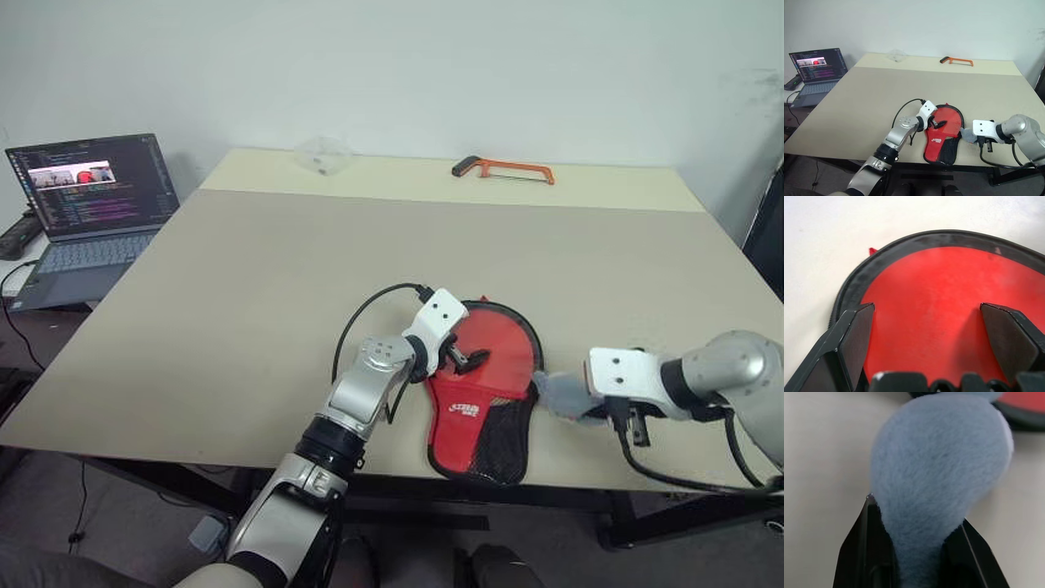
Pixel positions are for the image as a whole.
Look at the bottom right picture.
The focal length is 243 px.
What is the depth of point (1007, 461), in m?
0.067
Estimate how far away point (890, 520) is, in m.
0.064
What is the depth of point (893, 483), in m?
0.063
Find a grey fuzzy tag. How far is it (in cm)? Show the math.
Position in the image: (939, 469)
Edge pixels: (874, 443), (975, 501)
Apparent size = √((975 - 874)² + (501 - 443)²) = 116 px
Physical size ≈ 3.2 cm
Distance from the camera = focal length · physical size / apparent size = 243 · 3.2 / 116 = 6.7 cm
